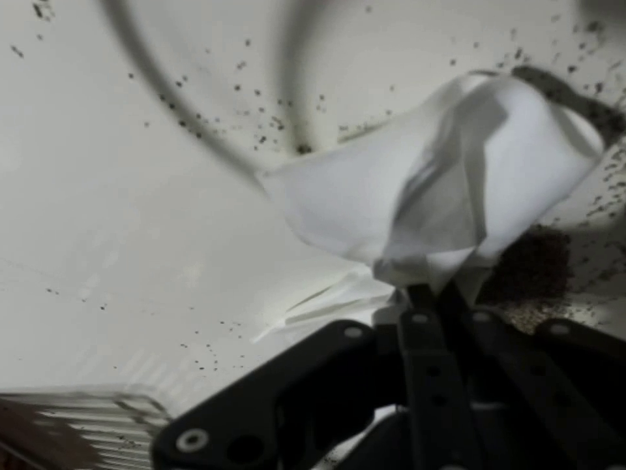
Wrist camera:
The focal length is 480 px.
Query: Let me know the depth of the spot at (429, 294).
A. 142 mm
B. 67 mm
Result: A
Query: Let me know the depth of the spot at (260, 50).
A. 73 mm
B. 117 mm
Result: B
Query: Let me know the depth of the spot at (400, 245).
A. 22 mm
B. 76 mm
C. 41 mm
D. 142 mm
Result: D
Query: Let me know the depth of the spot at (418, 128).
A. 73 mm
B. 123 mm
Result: B
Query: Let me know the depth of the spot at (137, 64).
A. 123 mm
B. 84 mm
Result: A
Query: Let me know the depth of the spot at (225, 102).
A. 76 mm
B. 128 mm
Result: B
